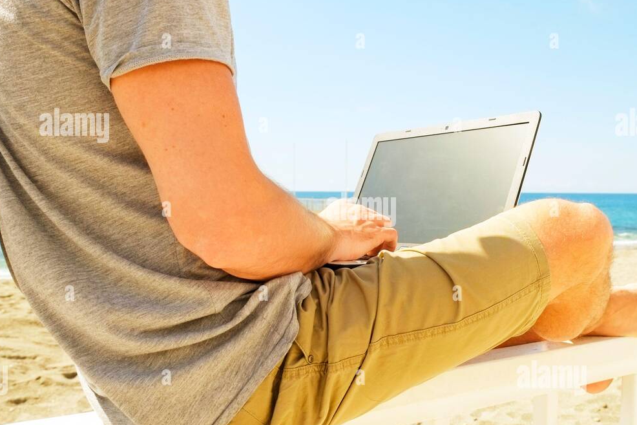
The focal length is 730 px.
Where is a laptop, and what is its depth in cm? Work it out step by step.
Position in the image: (447, 174)
Endpoints: (327, 264), (534, 140)
Apparent size = √((534 - 327)² + (264 - 140)²) = 241 px
True size ≈ 35.1 cm
Distance = focal length × true size / apparent size = 730 × 35.1 / 241 = 106.3 cm
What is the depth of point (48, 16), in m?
0.564
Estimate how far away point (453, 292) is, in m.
0.698
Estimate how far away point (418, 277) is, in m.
0.700
